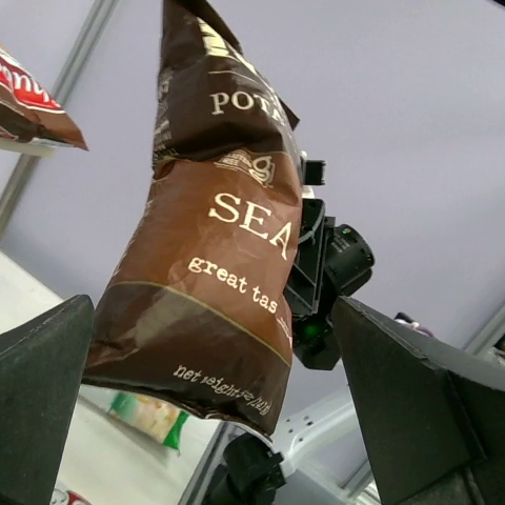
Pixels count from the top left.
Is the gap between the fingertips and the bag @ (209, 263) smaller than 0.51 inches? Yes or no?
No.

